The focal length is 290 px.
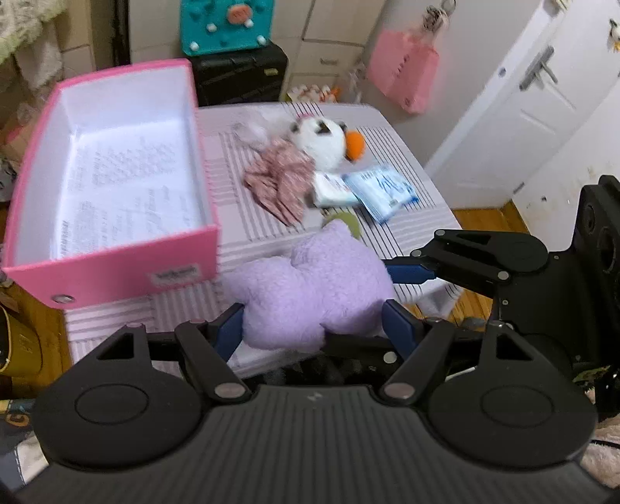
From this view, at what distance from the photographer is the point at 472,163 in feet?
3.675

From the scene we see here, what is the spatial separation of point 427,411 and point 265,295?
10.3cm

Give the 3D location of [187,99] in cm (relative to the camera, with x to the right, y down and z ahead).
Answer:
(-16.5, -18.4, 32.4)

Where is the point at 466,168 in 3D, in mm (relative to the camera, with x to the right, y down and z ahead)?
(689, -318, 1142)

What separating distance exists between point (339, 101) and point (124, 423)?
146.9 cm

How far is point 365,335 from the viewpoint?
6.06 inches

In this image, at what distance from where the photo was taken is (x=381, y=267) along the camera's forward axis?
0.174 metres

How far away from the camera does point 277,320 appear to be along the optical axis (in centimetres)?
13.8

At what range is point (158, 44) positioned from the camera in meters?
0.748

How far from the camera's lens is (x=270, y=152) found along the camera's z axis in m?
0.347

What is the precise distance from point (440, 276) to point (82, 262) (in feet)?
0.863

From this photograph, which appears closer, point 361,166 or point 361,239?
point 361,239

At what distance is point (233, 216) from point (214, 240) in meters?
0.124

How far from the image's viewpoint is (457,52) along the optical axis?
757 millimetres

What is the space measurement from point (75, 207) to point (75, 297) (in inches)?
5.41

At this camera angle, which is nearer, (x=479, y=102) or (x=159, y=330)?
(x=159, y=330)

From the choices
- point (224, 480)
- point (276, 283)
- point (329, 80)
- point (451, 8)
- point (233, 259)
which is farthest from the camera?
point (329, 80)

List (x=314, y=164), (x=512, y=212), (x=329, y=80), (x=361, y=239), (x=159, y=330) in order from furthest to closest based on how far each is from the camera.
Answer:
(x=512, y=212) → (x=329, y=80) → (x=361, y=239) → (x=314, y=164) → (x=159, y=330)

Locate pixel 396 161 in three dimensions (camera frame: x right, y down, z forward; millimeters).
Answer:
(152, -141, 497)

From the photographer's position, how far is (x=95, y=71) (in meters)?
0.764

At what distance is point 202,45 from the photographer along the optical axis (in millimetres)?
711

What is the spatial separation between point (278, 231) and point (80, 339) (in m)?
0.269

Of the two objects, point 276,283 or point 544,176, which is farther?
point 544,176
